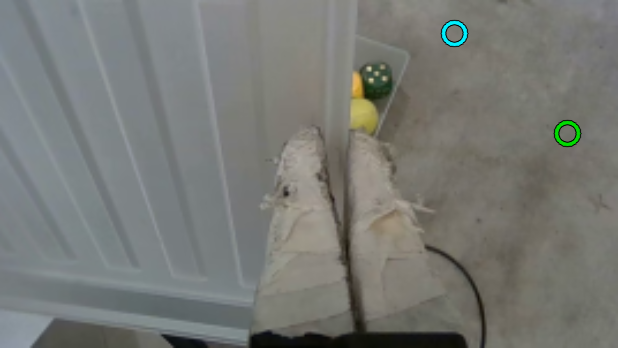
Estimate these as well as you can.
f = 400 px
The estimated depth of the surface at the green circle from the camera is 26 in.
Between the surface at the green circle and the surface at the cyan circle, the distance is 10 in.
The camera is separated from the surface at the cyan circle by 29 in.
